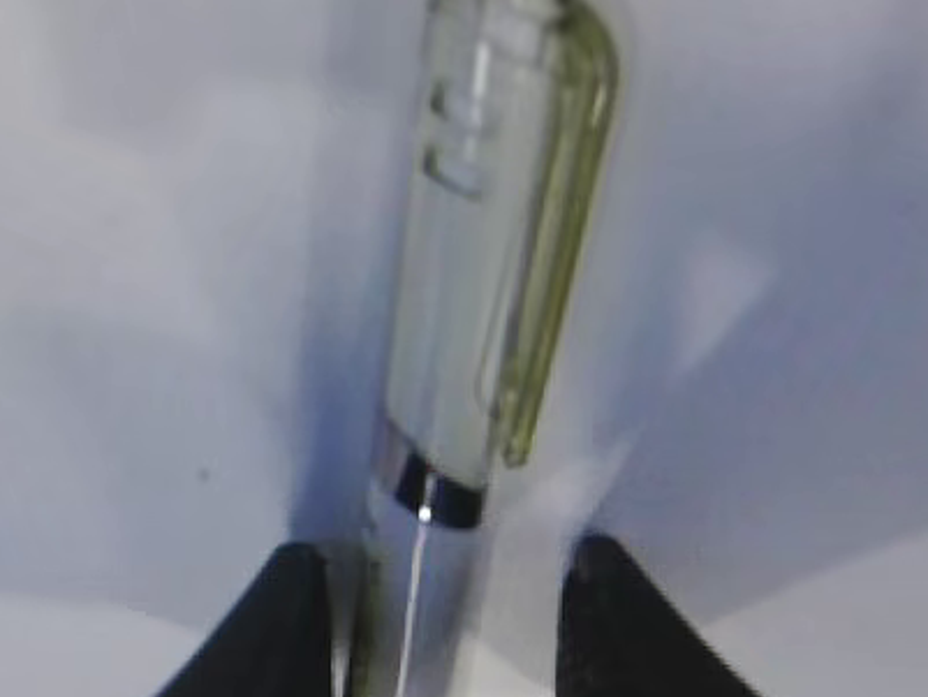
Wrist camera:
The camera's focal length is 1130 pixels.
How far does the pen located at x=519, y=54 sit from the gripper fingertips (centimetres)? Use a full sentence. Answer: The separation between the fingertips and the pen located at x=519, y=54 measures 5.9 cm.
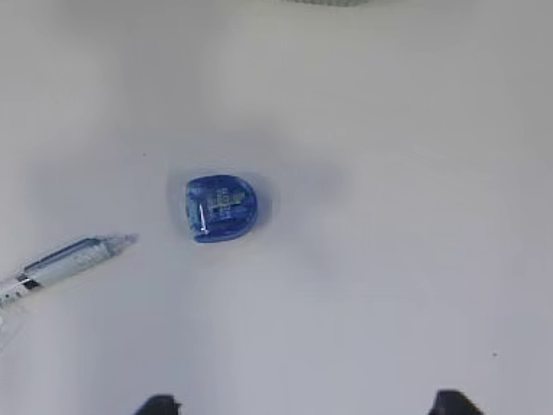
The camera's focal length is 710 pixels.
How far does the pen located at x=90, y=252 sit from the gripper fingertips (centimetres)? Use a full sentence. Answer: The separation between the fingertips and the pen located at x=90, y=252 measures 30.5 cm.
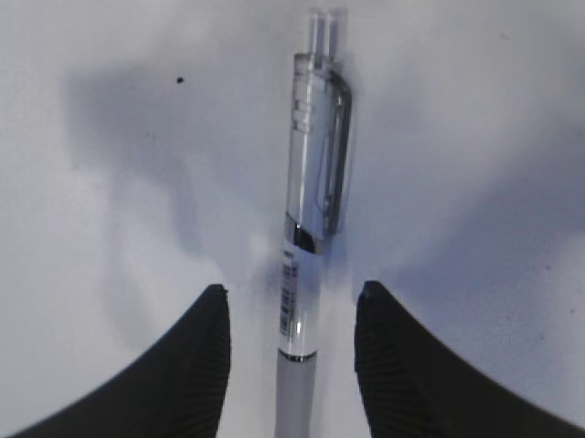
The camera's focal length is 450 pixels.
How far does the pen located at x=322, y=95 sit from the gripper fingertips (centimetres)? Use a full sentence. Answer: The separation between the fingertips and the pen located at x=322, y=95 measures 5.4 cm.
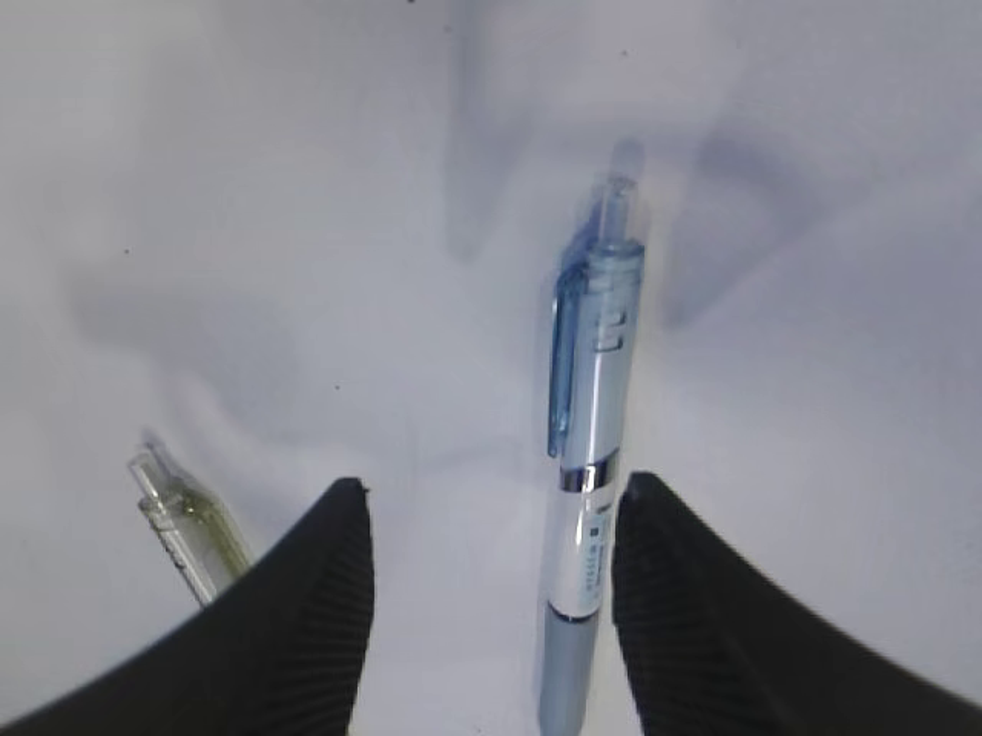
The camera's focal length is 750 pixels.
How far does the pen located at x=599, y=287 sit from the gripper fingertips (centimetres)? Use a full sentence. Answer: The separation between the fingertips and the pen located at x=599, y=287 measures 4.3 cm.
